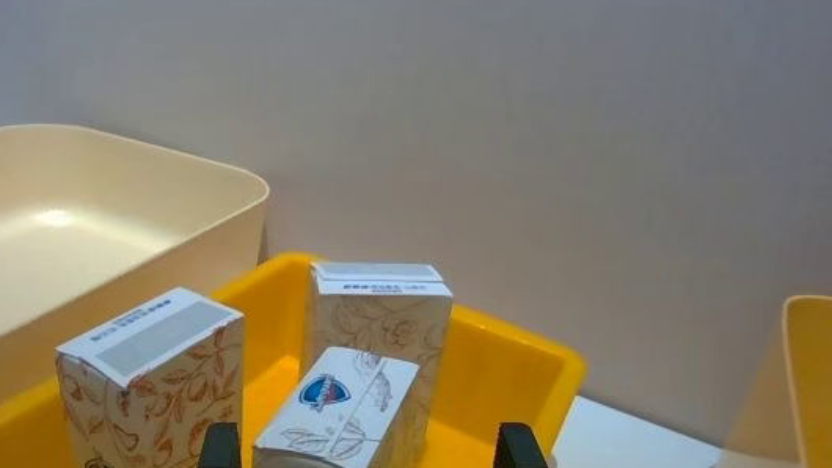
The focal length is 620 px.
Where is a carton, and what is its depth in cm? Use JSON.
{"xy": [149, 376], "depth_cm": 20.2}
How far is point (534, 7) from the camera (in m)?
0.330
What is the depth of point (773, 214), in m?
0.316
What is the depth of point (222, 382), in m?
0.240
